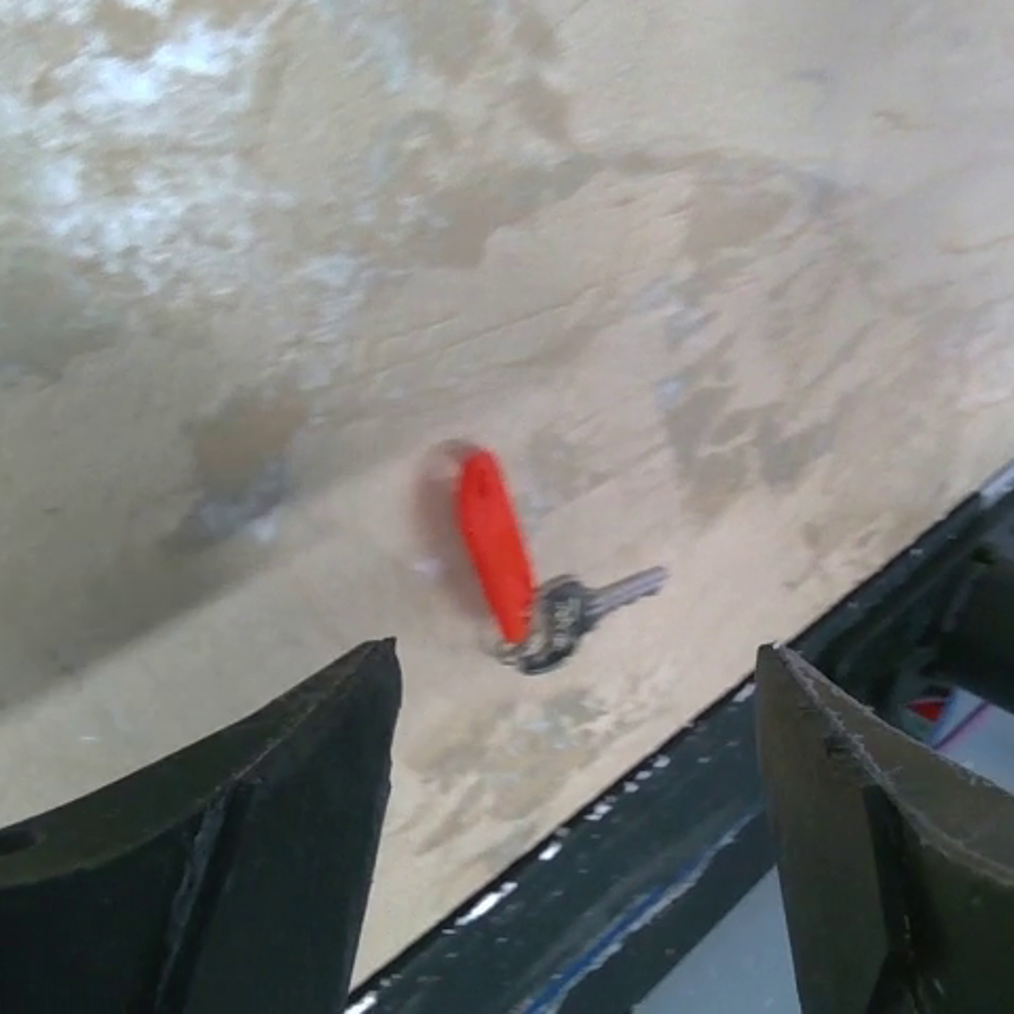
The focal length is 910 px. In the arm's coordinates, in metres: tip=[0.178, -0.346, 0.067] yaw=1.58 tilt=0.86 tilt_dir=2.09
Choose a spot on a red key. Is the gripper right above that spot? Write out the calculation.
Red key: pixel (482, 501)
Where the gripper would land: (383, 547)
Error right in the image ≈ 0.022 m
Error up in the image ≈ 0.004 m
Image right, in the arm's axes = (cos(yaw), sin(yaw)) = (cos(1.58), sin(1.58)) = (-0.009, 1.000)
Image up, in the arm's axes = (-sin(yaw), cos(yaw)) = (-1.000, -0.009)
Move = error right · image right + error up · image up = 0.022 · (-0.009, 1.000) + 0.004 · (-1.000, -0.009) = (-0.004, 0.022) m
Target = tip + move = (0.178, -0.346) + (-0.004, 0.022) = (0.174, -0.324) m
Distance to move = √((-0.004)² + 0.022²) = 0.022 m
Lined up (within 0.02 m)? 0.022 ≥ 0.02, so no
